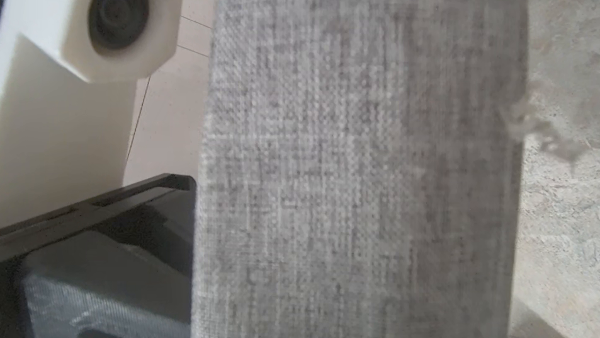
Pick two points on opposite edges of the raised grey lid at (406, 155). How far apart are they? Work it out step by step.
Real span ≈ 5.4 cm
Opposite edges: (203, 141), (521, 164)
Apparent span = √((521 - 203)² + (164 - 141)²) = 319 px
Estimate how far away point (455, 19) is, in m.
0.06
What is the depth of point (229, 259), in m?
0.07
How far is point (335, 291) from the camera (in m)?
0.07
